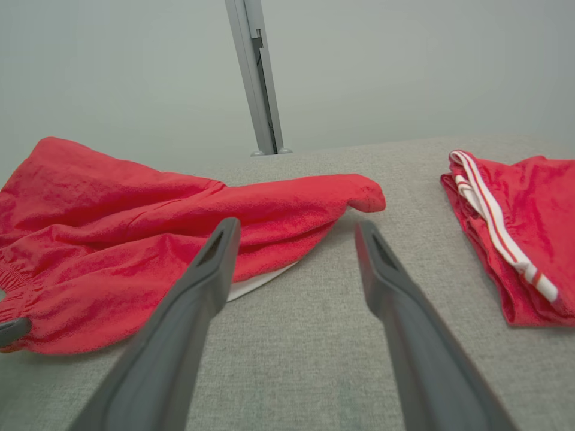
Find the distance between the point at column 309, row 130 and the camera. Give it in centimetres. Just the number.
69.1
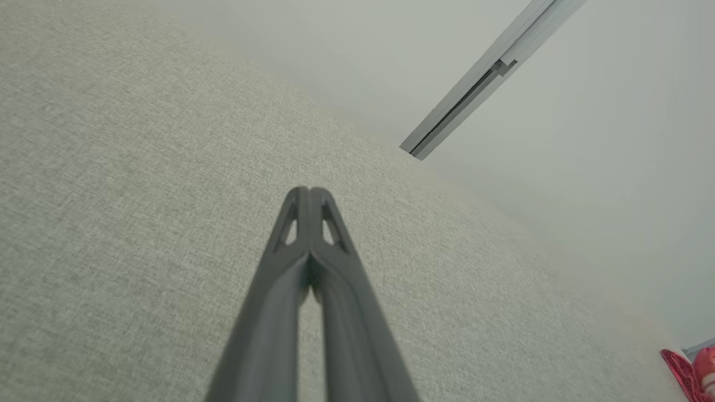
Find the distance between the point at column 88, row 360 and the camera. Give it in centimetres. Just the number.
12.8
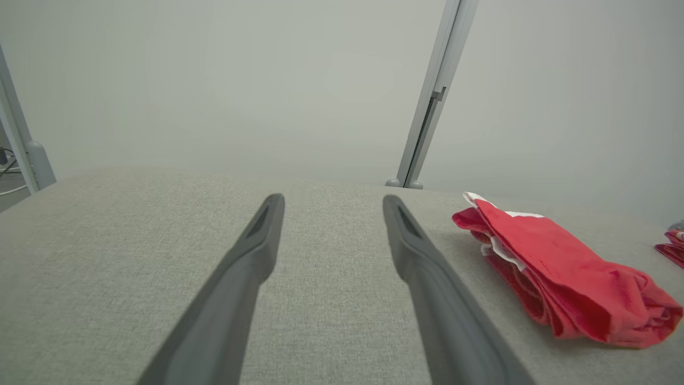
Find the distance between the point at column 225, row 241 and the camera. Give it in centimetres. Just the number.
26.2
